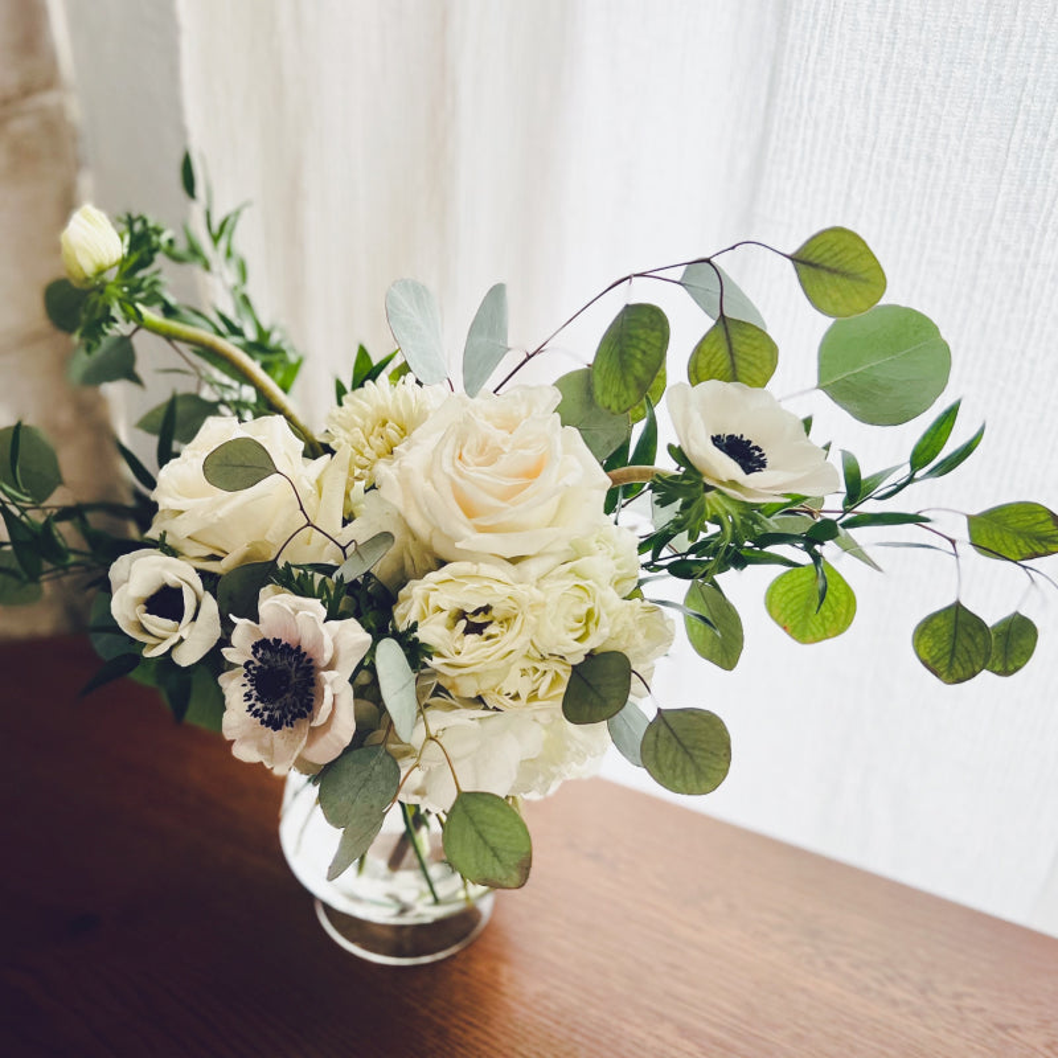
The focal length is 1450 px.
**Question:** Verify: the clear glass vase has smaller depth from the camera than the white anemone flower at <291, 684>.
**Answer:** No

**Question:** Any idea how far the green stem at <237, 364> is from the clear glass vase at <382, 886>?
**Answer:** Approx. 281 millimeters

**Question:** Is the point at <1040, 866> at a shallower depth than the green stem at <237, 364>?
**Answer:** No

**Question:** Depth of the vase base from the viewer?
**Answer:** Approx. 778 millimeters

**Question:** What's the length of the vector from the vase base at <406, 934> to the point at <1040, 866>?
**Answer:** Approx. 370 millimeters

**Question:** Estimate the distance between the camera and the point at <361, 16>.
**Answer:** Approx. 830 millimeters

